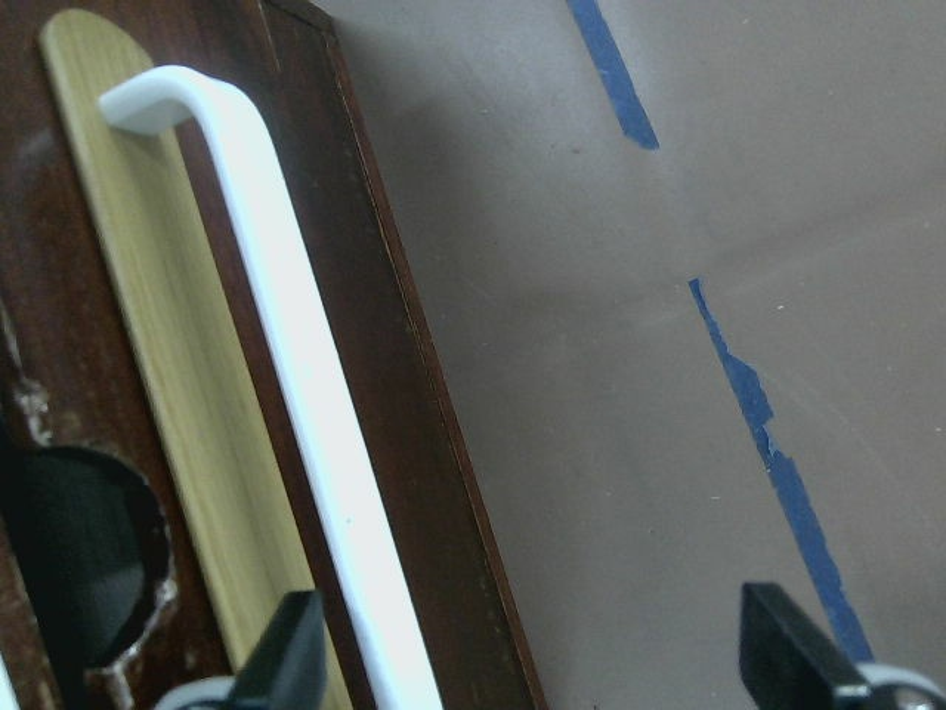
- The white bar handle near <280, 370> on the left side of the tool? Yes or no?
- Yes
- How far vertically does the white bar handle near <280, 370> sit from the gripper's forward line, in the gripper's own frame?
- Target offset 5.7 centimeters up.
